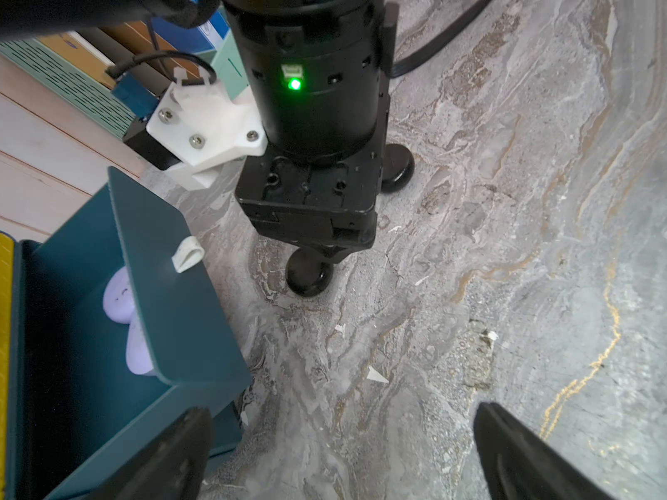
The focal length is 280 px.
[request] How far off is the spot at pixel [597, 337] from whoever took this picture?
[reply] 17.7 cm
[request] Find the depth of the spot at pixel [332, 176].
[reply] 12.3 cm
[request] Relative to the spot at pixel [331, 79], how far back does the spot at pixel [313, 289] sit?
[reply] 16.3 cm
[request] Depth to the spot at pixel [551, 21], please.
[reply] 27.1 cm
